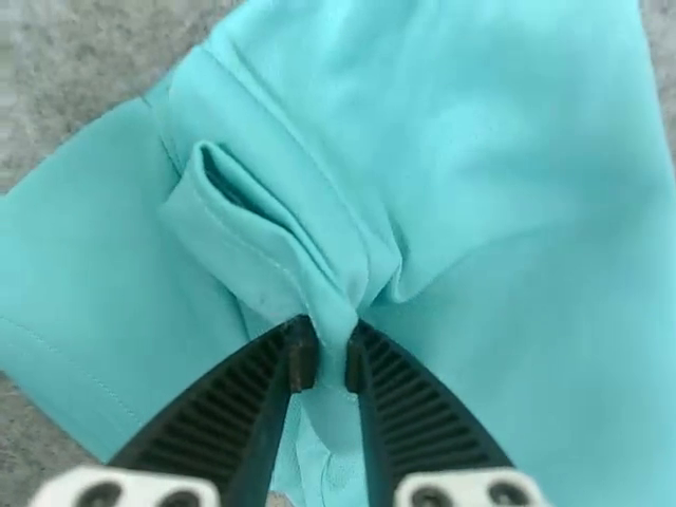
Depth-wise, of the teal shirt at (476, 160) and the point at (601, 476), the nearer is the teal shirt at (476, 160).
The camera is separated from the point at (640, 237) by 146 mm.
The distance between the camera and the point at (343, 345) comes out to 131 mm.
